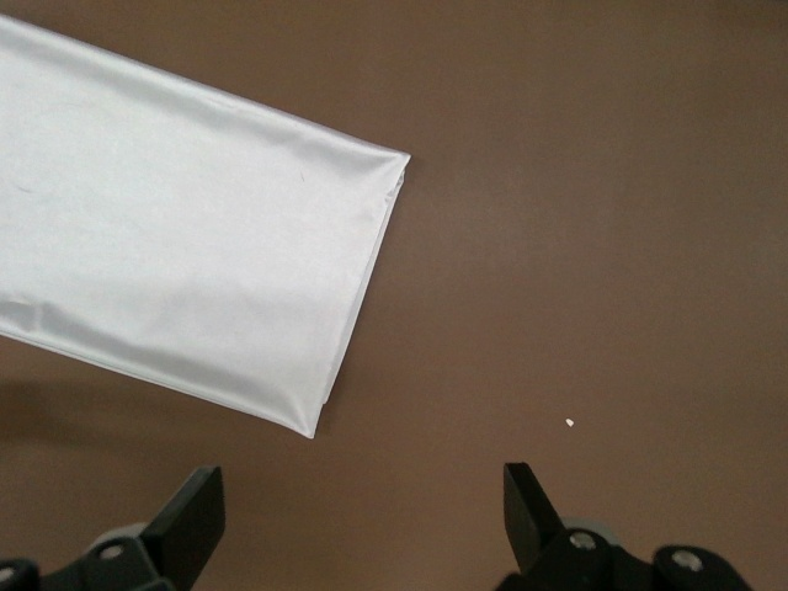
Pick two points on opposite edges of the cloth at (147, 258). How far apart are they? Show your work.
Real span: about 34.4 cm
Endpoints: (111, 368), (205, 87)
Span in pixels = sqrt((205 - 111)^2 + (368 - 87)^2) = 296 px
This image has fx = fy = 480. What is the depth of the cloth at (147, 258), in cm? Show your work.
Depth = focal length * real span / span in pixels = 480 * 34.4 / 296 = 55.8 cm
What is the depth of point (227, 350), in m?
0.56
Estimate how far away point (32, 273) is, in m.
0.55
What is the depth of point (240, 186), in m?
0.55
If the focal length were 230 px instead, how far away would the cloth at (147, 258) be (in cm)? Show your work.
Depth = focal length * real span / span in pixels = 230 * 34.4 / 296 = 26.7 cm
